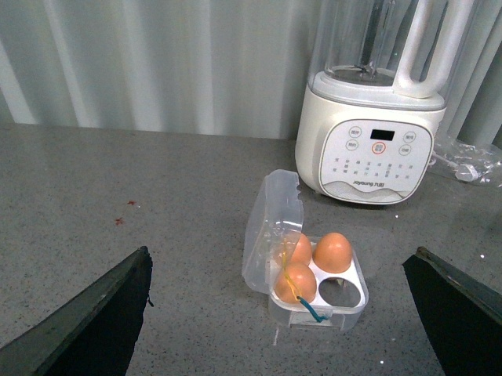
Question: Which side of centre would the egg at column 333, row 250 appear on in a copy of this photo wrongly mirrored left-to-right twice, left or right?
Answer: Right

Question: With 12 o'clock as straight ahead, which is closer to the direction of the egg at column 333, row 250 for a viewer in front of the camera looking back at it: 3 o'clock or 9 o'clock?
Answer: 9 o'clock

